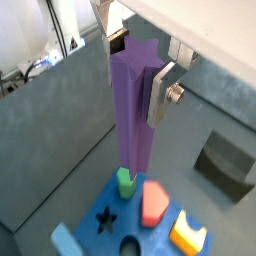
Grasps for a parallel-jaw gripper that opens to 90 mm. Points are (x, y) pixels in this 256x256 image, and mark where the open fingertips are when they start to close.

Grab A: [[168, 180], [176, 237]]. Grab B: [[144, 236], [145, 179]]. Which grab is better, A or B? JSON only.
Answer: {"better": "B", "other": "slips"}

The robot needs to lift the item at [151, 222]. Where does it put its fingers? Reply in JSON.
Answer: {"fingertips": [[134, 212], [171, 202]]}

